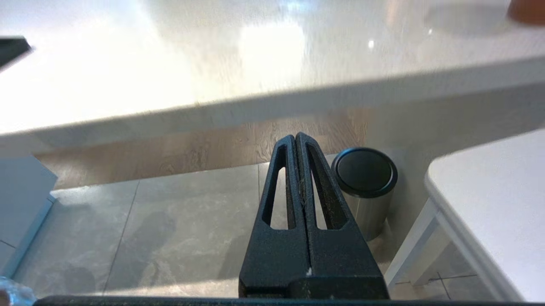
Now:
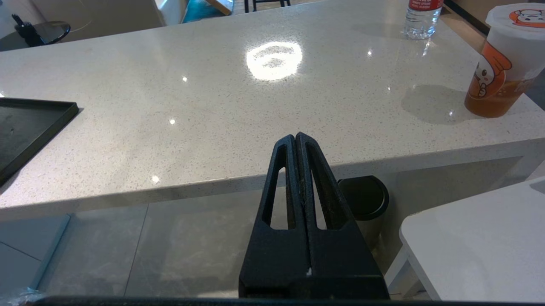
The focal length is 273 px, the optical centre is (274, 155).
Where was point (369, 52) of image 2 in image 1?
out of view
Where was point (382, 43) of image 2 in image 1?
out of view
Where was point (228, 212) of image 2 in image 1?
[222, 197]
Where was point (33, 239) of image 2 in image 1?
[6, 224]
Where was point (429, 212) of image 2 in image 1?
[463, 154]
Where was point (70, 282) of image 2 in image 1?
[48, 272]
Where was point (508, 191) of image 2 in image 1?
out of view
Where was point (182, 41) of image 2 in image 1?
out of view
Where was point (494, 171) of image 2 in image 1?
[540, 110]
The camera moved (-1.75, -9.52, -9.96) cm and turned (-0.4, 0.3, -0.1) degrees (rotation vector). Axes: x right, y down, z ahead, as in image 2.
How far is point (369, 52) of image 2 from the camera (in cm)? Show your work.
Match in image 1: out of view, so can't triangulate
Depth by eye ≈ 56.6 cm
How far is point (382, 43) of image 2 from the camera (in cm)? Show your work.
Match in image 1: out of view, so can't triangulate
Depth by eye ≈ 58.1 cm
